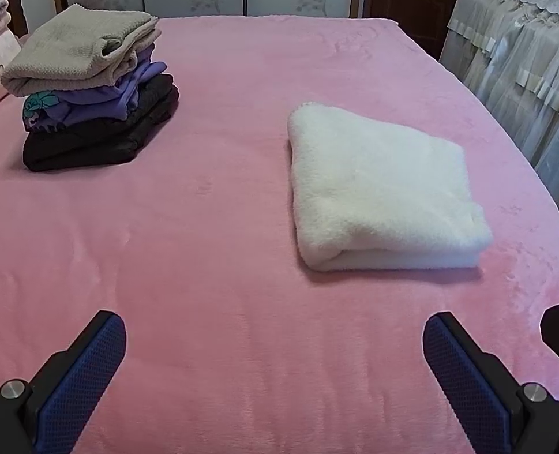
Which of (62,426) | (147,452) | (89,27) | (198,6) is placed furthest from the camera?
(198,6)

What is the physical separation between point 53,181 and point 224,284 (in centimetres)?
40.7

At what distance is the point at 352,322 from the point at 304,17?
4.952ft

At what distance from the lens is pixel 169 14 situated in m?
2.005

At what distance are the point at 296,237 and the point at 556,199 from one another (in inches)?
44.86

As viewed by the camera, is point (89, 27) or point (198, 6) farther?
point (198, 6)

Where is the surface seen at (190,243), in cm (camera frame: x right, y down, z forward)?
(-12.1, 2.3, 47.4)

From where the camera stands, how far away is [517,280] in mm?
429

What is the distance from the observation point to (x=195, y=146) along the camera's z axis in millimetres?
640

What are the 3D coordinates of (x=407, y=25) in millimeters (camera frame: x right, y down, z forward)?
(1122, -1724, 2567)

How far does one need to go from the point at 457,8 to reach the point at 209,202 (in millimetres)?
2018

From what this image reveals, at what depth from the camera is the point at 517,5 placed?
112.9cm

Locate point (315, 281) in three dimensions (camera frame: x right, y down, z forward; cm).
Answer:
(4.5, 6.8, 44.1)

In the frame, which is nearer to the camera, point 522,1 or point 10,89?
point 10,89

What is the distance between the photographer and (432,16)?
2.478 metres

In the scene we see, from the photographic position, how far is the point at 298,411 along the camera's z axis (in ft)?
1.083

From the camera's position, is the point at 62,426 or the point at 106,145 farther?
the point at 106,145

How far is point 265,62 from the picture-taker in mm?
976

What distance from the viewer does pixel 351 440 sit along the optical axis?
31.6 cm

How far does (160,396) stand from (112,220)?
284mm

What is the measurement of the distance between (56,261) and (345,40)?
46.59 inches

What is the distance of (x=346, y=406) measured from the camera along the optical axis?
334mm

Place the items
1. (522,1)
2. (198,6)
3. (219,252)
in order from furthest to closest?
1. (198,6)
2. (522,1)
3. (219,252)
